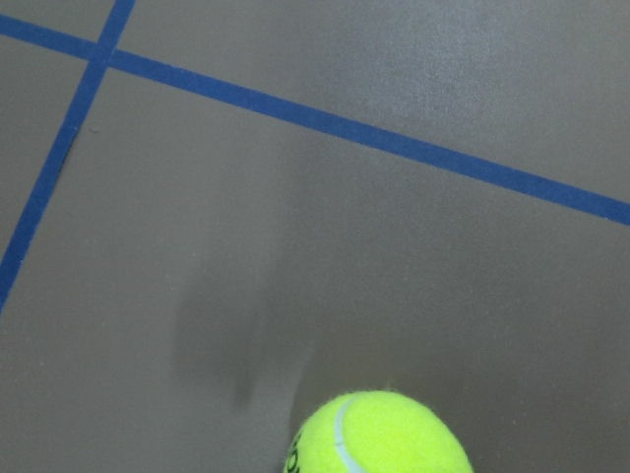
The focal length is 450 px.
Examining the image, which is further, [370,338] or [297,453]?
[370,338]

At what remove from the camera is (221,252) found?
215 mm

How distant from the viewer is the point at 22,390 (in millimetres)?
208

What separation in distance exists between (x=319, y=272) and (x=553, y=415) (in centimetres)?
12.3

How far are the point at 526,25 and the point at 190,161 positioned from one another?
0.592ft

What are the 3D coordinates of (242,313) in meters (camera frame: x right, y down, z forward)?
(-0.034, 0.037, 0.211)

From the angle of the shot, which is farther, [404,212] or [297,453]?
[404,212]

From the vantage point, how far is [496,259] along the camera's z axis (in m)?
0.212

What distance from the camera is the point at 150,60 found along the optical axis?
22.9cm

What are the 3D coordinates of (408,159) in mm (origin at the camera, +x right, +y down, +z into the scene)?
(45, -36, 219)

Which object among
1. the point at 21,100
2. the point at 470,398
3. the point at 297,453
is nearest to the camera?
the point at 297,453

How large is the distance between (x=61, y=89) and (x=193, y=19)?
7.5 cm

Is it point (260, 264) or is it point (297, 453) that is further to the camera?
point (260, 264)

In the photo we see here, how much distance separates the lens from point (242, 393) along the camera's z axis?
20.6 cm

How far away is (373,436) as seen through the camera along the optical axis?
5.83 inches

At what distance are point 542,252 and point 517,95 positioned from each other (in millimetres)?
78

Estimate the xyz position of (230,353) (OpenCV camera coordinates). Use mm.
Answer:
(-39, 54, 209)

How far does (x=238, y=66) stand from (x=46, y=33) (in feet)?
0.331

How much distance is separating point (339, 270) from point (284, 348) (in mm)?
44

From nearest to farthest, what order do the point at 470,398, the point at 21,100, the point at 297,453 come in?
the point at 297,453 < the point at 470,398 < the point at 21,100

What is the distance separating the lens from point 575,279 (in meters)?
0.210

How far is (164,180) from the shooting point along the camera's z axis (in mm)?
220

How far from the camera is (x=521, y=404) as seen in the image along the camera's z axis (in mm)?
204
